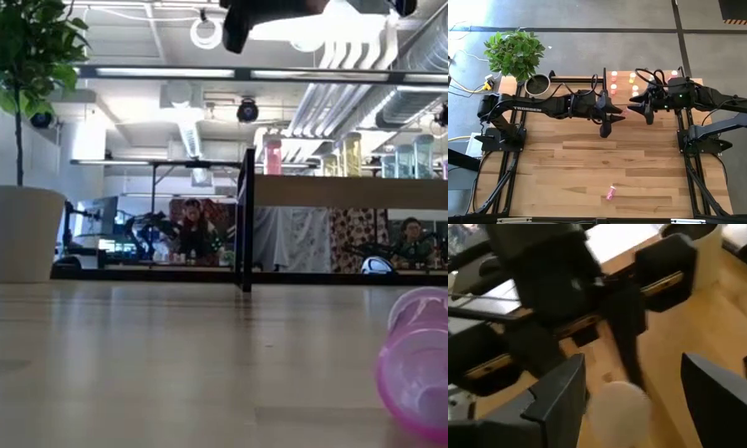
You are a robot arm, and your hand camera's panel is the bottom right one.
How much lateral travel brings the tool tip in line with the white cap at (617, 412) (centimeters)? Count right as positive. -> -0.8
